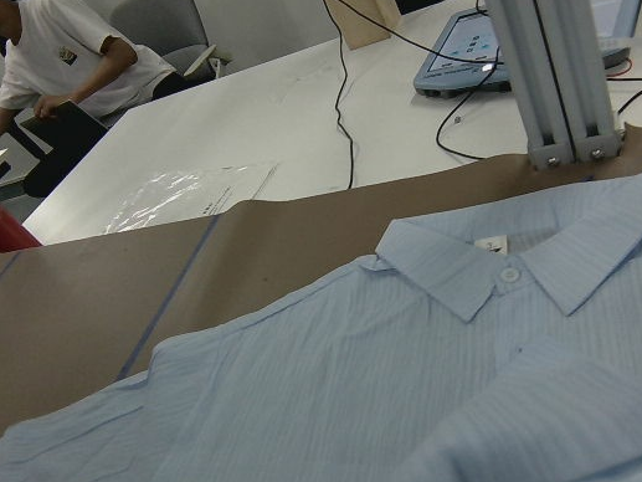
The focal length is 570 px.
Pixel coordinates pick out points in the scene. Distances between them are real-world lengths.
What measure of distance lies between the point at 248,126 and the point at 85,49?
3.814 feet

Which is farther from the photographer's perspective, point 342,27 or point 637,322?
point 342,27

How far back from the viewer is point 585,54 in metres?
0.386

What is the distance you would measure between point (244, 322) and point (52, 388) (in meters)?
0.224

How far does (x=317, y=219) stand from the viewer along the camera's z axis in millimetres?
574

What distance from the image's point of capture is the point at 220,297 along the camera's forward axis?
55.4 cm

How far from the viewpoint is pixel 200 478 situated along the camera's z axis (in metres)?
0.405

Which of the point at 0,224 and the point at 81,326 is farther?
the point at 0,224

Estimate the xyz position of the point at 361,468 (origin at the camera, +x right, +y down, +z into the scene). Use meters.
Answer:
(0.025, 0.139, 0.352)

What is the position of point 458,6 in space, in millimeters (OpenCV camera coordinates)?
(257, -437, 1059)

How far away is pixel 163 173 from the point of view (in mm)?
1132

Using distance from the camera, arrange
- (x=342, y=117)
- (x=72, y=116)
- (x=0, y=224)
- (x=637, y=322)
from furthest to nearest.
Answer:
(x=72, y=116) > (x=0, y=224) > (x=342, y=117) > (x=637, y=322)

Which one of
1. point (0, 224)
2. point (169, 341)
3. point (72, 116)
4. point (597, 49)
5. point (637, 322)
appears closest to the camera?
point (637, 322)

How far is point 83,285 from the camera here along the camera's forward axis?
0.709 m

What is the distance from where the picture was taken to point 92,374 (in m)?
0.562

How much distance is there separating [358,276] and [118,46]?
1.762 meters

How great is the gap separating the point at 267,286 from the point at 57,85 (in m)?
1.839

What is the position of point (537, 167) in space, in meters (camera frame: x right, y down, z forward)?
(0.176, -0.060, 0.462)

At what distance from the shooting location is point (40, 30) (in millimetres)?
1915

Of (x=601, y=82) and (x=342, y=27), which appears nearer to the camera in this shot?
(x=601, y=82)

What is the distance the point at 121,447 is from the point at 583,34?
0.461 m

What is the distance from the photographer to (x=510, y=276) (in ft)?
1.324

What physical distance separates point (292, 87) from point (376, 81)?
0.220 m
